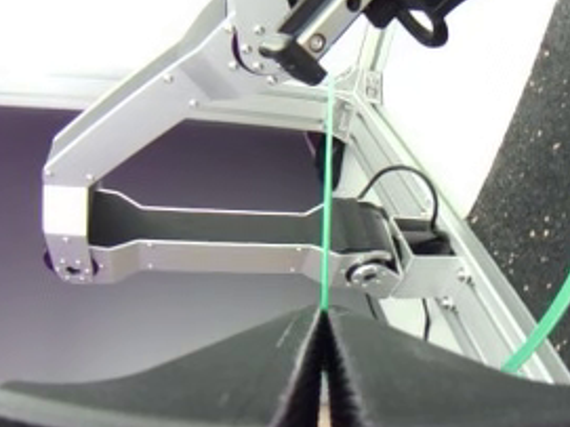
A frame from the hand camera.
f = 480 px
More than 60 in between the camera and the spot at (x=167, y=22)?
no

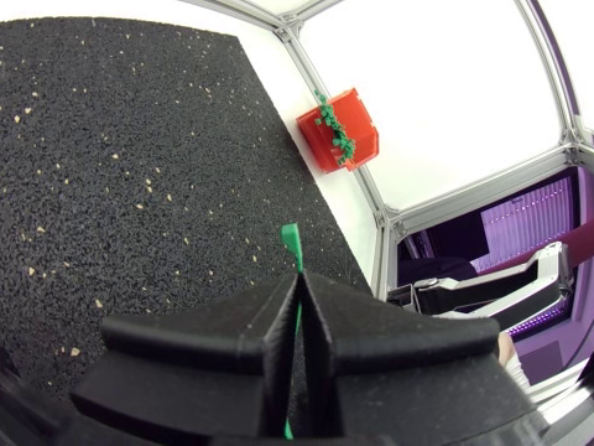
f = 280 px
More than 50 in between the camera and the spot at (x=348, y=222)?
no

